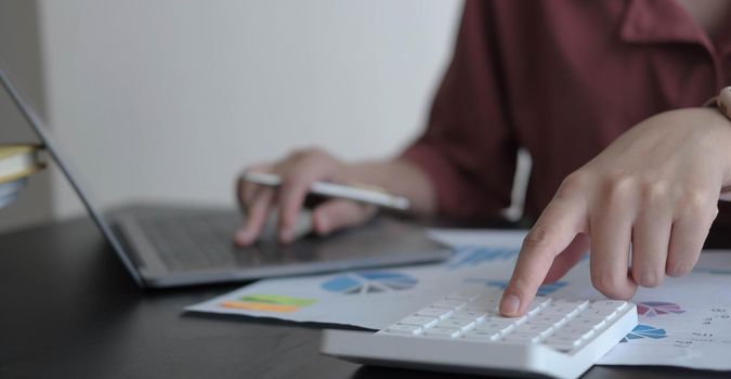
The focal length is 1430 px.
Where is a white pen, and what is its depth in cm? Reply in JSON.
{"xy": [336, 191], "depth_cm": 113.4}
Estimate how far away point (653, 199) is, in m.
0.810
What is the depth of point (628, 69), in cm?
117.2
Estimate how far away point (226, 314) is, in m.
0.884
